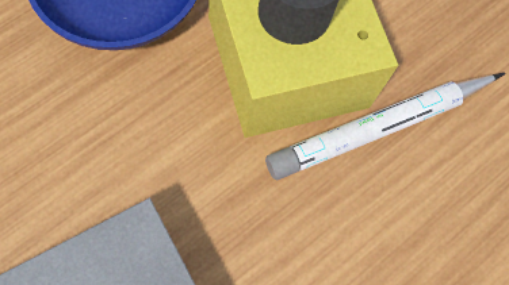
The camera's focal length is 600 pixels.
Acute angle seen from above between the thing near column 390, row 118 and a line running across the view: 24°
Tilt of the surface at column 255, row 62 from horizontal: 0°
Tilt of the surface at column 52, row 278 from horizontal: 0°
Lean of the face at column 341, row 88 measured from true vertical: 0°
